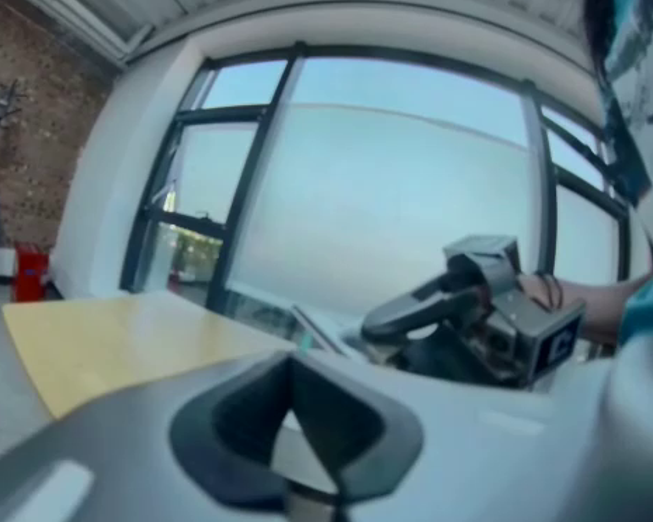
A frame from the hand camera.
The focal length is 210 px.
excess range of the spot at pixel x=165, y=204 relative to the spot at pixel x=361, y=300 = 0.300 metres.
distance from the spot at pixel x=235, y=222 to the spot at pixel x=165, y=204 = 0.958 metres.
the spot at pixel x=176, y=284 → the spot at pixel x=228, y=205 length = 0.798 metres.
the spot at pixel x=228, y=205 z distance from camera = 1.365 metres.
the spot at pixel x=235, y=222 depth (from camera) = 1.137 metres.
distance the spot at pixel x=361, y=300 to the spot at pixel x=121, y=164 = 1.935 metres.
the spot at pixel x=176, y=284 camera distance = 1.447 metres.
